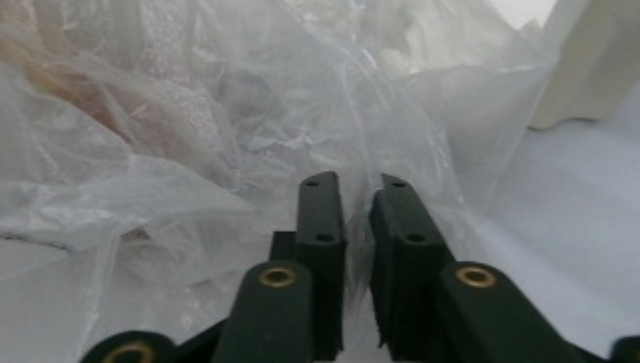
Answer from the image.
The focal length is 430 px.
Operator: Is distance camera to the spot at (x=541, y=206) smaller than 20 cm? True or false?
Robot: True
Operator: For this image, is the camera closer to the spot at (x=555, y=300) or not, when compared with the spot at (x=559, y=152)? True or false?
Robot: True
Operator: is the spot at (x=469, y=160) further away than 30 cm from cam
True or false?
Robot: False
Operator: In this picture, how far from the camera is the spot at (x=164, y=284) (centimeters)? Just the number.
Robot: 12.6
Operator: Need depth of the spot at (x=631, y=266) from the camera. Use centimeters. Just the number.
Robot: 13.1
